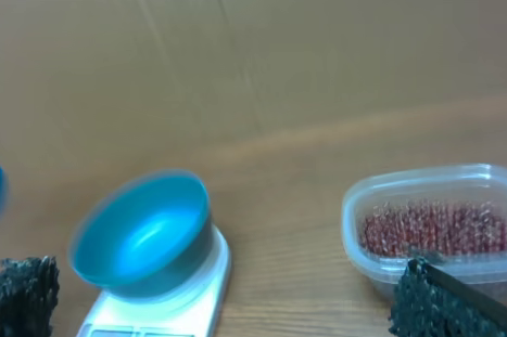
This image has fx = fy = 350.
**Question:** what's the forward distance to the small blue scoop @ column 143, row 236 from the fingertips along the tool axis
[centimeters] Return JSON.
**Answer:** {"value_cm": 30.8}

**Question:** How far do I shift left or right to line up with the white scale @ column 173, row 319? [centimeters] Return JSON. Use signs: + is right.
**Answer:** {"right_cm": -6.4}

**Question:** Tell me how much farther the gripper must advance to line up with the white scale. [centimeters] Return JSON.
**Answer:** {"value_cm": 19.3}

